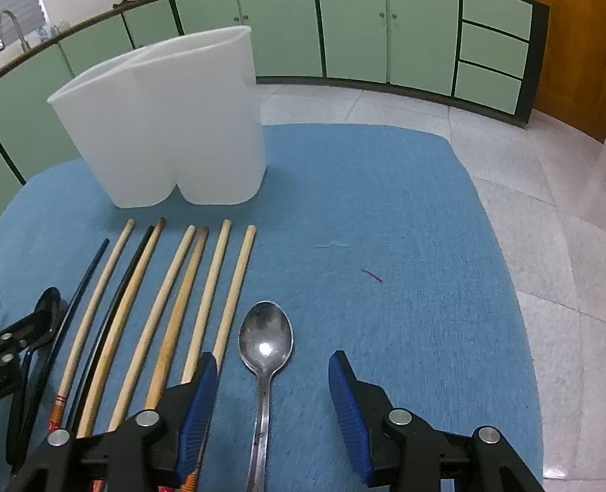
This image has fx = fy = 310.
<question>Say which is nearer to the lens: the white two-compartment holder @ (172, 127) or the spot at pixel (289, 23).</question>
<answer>white two-compartment holder @ (172, 127)</answer>
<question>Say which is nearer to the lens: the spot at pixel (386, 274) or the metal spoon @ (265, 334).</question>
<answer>metal spoon @ (265, 334)</answer>
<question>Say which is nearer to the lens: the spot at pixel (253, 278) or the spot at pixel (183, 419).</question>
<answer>spot at pixel (183, 419)</answer>
